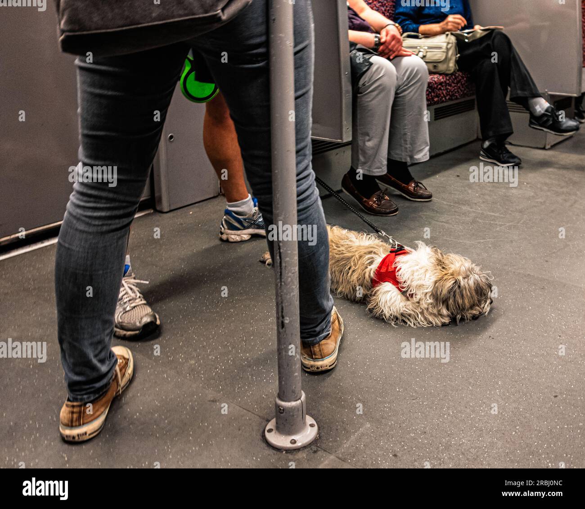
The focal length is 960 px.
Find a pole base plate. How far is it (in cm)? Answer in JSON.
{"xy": [291, 438], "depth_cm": 196.9}
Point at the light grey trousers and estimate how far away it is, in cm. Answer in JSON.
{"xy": [390, 114], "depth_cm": 303.4}
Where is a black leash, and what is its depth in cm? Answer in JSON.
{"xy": [354, 211], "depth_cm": 271.4}
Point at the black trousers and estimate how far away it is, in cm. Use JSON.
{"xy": [496, 80], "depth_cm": 360.7}
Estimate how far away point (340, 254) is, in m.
2.540
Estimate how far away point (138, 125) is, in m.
1.851
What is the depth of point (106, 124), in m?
1.830
